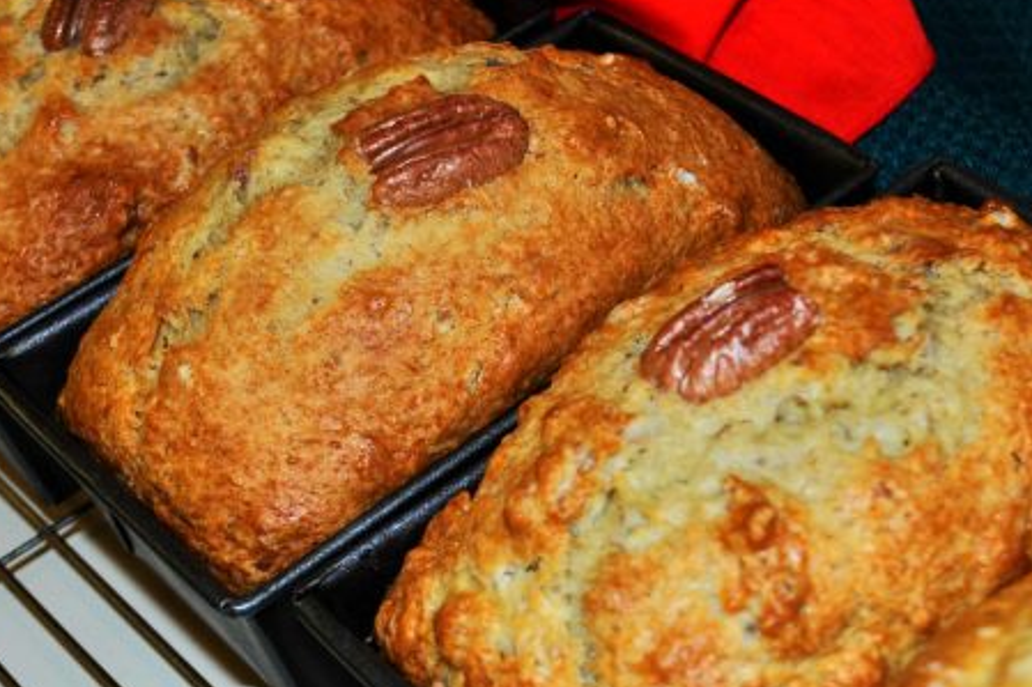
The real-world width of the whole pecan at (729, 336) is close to 0.6 inches.
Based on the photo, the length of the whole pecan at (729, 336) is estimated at 1.1 inches.
